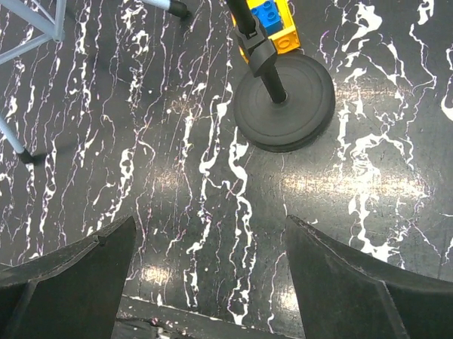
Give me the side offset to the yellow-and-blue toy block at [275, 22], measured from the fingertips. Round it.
Roughly 7 centimeters right for the yellow-and-blue toy block at [275, 22].
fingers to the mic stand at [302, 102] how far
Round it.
Roughly 22 centimeters.
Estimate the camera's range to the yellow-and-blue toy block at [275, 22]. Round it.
The yellow-and-blue toy block at [275, 22] sits about 32 centimeters away.
